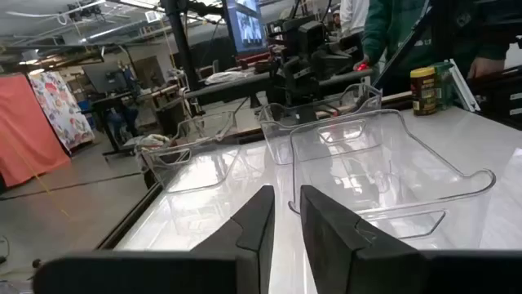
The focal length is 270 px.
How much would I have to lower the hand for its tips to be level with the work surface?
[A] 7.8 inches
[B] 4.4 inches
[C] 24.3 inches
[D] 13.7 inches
[A] 7.8 inches
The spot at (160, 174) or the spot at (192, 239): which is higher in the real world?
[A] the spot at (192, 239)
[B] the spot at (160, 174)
[B] the spot at (160, 174)
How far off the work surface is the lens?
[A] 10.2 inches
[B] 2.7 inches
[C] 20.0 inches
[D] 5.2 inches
[A] 10.2 inches
